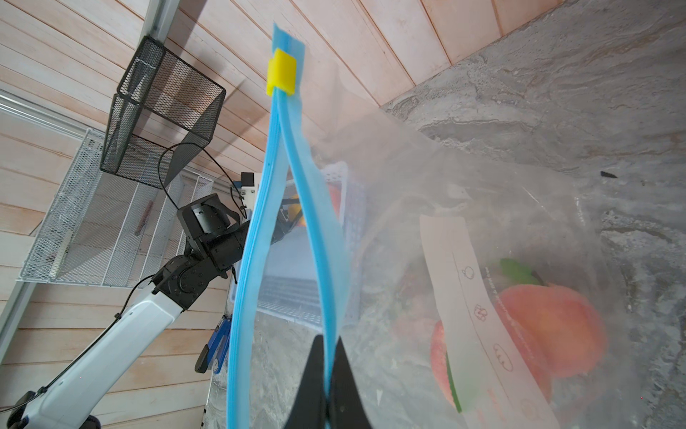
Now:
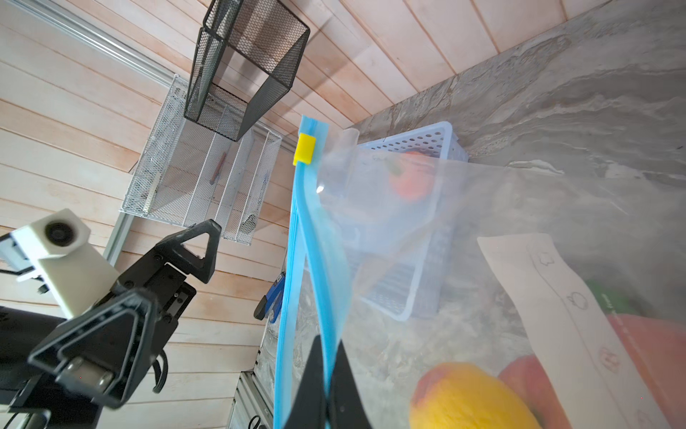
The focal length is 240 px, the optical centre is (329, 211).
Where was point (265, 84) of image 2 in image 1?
[188, 134]
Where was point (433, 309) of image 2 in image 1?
[357, 317]
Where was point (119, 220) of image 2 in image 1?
[15, 291]
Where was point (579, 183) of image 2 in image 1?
[435, 198]
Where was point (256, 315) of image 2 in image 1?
[198, 369]
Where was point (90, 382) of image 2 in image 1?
moved
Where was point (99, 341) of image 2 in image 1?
moved
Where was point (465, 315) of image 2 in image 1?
[380, 315]
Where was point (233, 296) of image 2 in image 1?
[169, 354]
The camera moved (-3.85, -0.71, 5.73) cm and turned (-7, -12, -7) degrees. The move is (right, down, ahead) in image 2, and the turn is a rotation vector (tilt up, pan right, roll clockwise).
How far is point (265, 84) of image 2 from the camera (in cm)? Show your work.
In image 1: (188, 134)
Lens distortion: small, but non-square pixels can throw off triangulation
Depth by eye ≈ 51.9 cm
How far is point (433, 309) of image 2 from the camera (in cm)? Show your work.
In image 1: (357, 317)
Lens distortion: small, but non-square pixels can throw off triangulation
Depth by eye ≈ 35.8 cm
